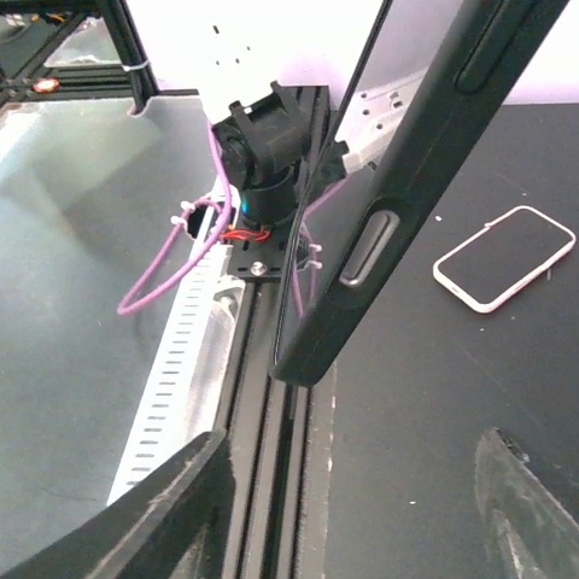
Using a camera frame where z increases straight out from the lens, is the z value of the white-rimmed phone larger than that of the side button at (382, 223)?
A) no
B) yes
B
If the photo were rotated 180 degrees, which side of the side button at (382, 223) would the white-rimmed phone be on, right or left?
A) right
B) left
B
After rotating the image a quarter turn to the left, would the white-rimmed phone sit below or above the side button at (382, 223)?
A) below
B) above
B
